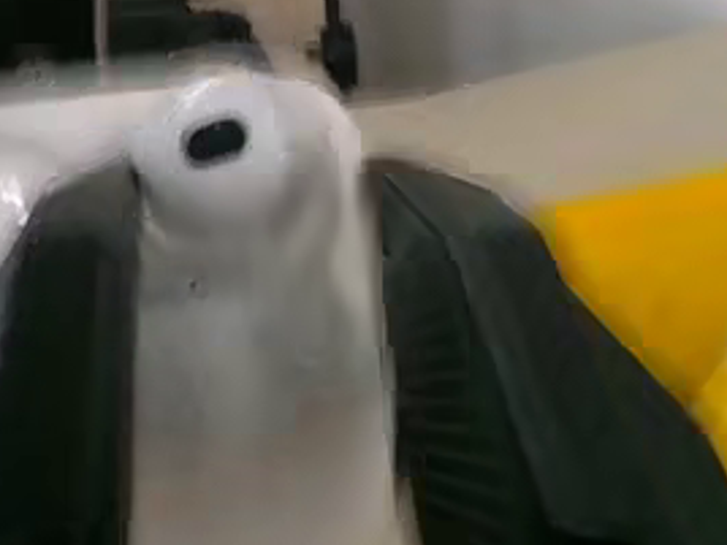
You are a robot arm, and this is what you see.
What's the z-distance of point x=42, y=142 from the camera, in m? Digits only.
0.114
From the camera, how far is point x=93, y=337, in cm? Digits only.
6.8
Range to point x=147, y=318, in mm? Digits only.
105
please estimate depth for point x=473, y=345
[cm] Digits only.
7.2
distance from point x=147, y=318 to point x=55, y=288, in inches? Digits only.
1.3
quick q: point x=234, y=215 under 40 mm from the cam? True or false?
False.
